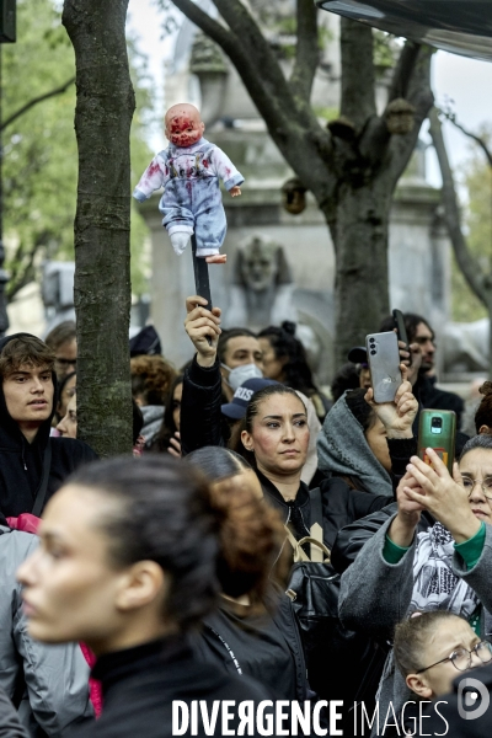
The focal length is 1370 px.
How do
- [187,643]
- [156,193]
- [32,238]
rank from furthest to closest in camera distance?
[32,238]
[156,193]
[187,643]

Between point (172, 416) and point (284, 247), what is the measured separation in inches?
371

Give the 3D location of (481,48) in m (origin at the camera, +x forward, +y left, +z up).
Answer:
(5.96, -1.02, 1.39)

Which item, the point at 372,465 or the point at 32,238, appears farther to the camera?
the point at 32,238

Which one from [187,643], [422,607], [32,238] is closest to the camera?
[187,643]

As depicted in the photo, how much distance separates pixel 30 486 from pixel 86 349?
64 cm

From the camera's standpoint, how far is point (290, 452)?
5840mm

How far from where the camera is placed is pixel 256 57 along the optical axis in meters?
9.75

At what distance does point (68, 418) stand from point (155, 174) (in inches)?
84.6

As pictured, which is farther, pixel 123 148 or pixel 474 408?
pixel 474 408

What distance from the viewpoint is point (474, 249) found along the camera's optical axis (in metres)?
44.2

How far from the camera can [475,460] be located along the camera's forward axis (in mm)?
5090

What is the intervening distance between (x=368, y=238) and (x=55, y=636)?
783cm

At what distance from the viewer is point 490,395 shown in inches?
239

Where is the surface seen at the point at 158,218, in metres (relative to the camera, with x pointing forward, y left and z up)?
(16.73, 1.07, 1.84)

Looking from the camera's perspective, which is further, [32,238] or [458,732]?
[32,238]

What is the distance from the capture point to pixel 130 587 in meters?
2.65

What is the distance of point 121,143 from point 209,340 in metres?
0.99

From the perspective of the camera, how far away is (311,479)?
278 inches

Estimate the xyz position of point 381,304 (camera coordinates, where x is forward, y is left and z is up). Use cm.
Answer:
(1048, -104, 49)

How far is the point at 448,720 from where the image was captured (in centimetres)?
324

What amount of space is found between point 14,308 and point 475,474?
59262mm

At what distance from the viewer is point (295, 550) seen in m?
5.39
